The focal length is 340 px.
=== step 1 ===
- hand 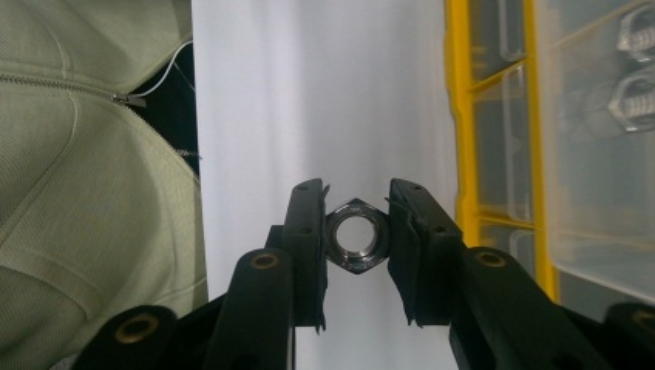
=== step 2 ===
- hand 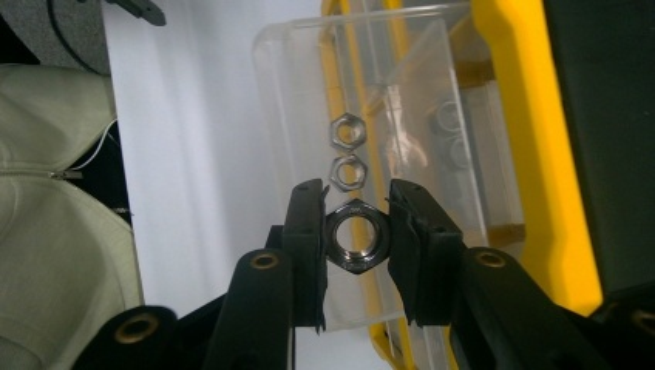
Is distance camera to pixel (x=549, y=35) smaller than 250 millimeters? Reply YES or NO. YES
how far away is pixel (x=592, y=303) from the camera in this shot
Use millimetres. 118
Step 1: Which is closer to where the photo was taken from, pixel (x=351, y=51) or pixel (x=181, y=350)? pixel (x=181, y=350)
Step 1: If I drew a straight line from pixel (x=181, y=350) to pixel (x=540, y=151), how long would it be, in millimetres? 246
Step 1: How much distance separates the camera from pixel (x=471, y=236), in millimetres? 322
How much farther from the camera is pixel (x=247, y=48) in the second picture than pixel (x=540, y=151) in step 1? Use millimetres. 190
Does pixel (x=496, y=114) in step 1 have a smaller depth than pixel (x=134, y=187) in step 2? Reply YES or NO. YES
